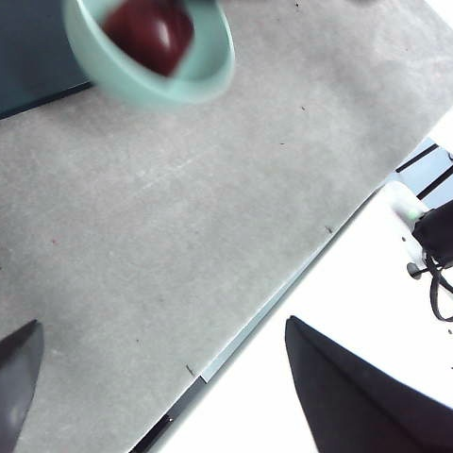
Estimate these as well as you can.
Lining my fingers up with the bowl at (189, 80) takes a sideways move of 0.019 meters right.
The remaining forward travel before the fingers are even with the bowl at (189, 80) is 0.272 meters.
In the camera picture, the vertical way to aim at the bowl at (189, 80) is up.
